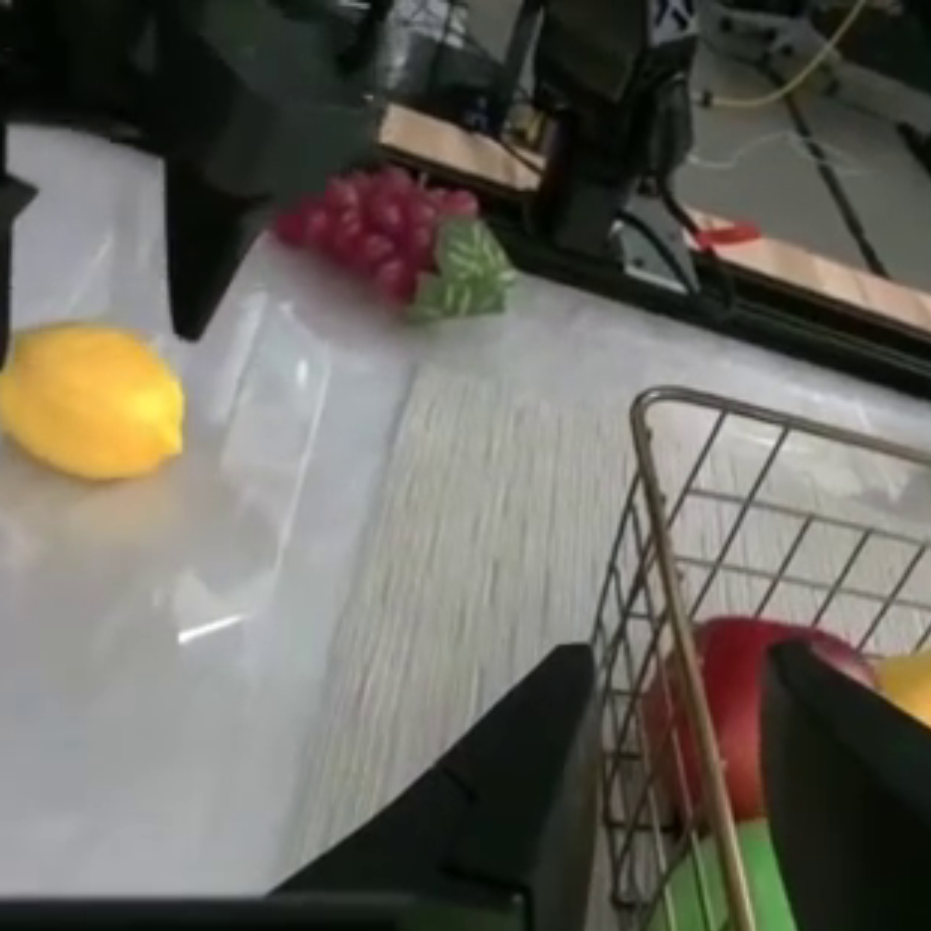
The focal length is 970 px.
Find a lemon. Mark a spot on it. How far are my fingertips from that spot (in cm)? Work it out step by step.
Where the fingertips would meet: pixel (699, 694), depth ≈ 10.9 cm
Lemon: pixel (91, 404), depth ≈ 33.2 cm
Ahead = object depth - fingertip depth = 33.2 - 10.9 = 22.3 cm
Right of the fingertips ≈ -18.8 cm
Down from the fingertips ≈ -6.1 cm
Distance = √(ahead² + right² + down²) = √(22.3² + (-18.8)² + (-6.1)²) = 29.8 cm
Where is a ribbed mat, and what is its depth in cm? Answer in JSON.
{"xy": [478, 508], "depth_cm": 41.9}
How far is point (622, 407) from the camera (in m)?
0.516
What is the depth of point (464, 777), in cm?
7.3
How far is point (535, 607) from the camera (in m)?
0.390
